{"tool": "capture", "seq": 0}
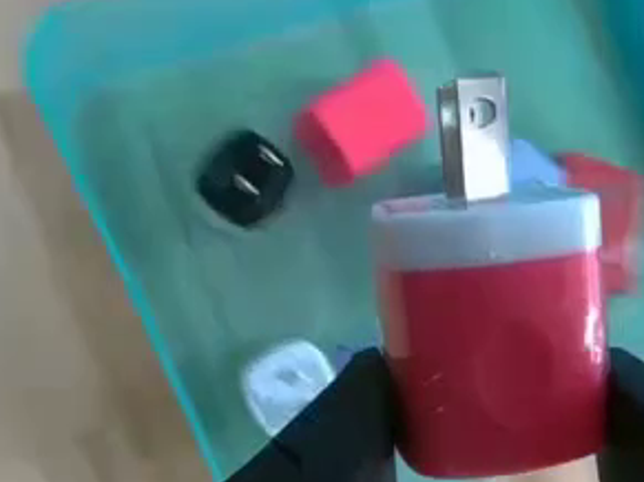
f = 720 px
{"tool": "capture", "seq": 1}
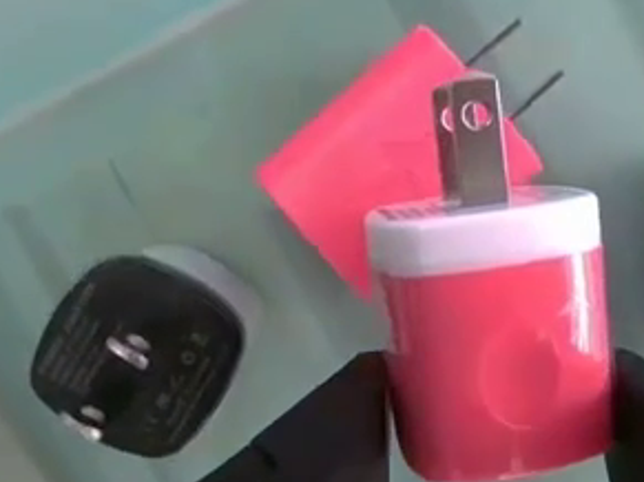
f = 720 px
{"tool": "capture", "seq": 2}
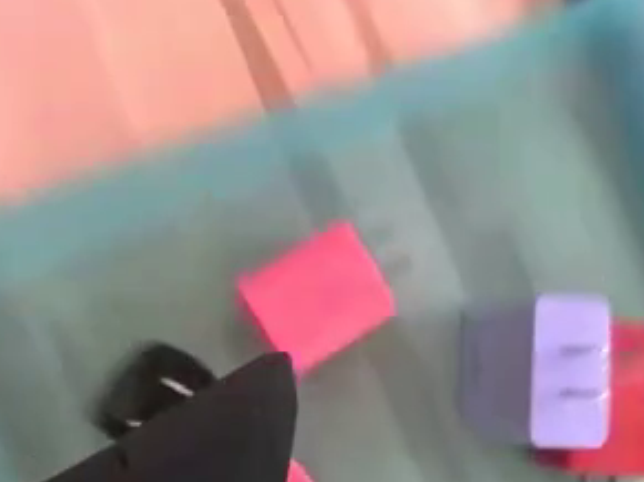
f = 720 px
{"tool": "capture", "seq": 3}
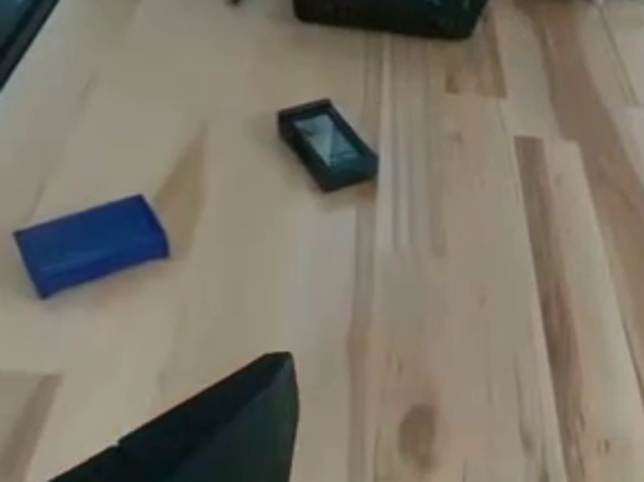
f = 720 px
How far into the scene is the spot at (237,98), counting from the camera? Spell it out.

Forty-seven centimetres.

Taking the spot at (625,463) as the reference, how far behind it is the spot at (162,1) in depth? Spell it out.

Twenty-four centimetres.

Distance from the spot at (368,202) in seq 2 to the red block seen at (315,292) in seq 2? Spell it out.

Six centimetres.

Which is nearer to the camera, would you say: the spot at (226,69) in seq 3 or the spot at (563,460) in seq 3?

The spot at (563,460) in seq 3.

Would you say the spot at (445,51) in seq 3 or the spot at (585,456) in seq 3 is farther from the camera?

The spot at (445,51) in seq 3.

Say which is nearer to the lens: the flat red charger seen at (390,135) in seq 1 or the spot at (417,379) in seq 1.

The spot at (417,379) in seq 1.

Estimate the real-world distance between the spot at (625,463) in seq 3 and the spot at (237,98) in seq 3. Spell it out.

Thirty-two centimetres.

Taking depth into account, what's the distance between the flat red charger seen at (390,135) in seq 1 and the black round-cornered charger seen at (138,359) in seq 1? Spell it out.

Five centimetres.

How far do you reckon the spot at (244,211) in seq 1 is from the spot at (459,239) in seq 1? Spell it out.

Eight centimetres.

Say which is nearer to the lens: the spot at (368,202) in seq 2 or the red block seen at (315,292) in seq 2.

The red block seen at (315,292) in seq 2.

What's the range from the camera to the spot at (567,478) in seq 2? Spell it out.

Twenty-six centimetres.

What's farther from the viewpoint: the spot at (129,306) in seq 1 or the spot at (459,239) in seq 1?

The spot at (129,306) in seq 1.

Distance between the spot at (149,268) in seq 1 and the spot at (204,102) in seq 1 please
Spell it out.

Five centimetres.

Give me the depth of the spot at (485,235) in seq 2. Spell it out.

Twenty-six centimetres.

